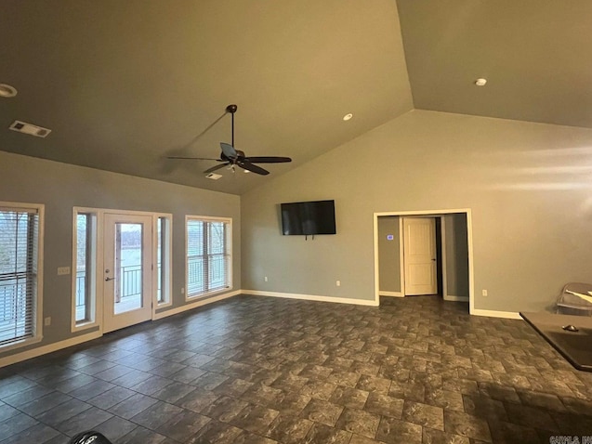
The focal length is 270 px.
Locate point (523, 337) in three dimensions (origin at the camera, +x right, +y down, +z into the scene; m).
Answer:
(3.42, 1.74, 4.12)

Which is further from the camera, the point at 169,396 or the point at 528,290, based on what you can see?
the point at 528,290

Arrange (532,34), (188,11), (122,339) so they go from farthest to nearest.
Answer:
(122,339), (532,34), (188,11)

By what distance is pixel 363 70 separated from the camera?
3.93m

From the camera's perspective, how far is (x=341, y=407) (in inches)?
99.1

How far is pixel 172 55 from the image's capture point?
2.76 m

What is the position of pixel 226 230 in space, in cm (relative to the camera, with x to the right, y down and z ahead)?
(-186, 24, 735)

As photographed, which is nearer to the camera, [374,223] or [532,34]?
[532,34]

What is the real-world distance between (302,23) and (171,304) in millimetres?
5341

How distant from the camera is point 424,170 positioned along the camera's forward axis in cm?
569

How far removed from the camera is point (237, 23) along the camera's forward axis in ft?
8.75

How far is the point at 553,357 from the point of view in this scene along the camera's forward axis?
3.46 meters

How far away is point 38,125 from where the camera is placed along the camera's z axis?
321 cm

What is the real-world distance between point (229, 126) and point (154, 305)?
3.66 metres

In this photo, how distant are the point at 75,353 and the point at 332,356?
3514mm

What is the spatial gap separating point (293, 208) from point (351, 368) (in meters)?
4.06

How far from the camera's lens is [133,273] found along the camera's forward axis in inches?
201

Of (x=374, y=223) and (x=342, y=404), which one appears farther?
(x=374, y=223)

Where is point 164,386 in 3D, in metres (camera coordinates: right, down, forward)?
(-1.39, 1.75, 2.91)

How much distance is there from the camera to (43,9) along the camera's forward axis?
2.04 metres

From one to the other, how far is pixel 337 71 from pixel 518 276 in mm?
4795

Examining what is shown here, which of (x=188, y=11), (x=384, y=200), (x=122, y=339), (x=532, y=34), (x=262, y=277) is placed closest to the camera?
(x=188, y=11)

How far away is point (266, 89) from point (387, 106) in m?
2.68
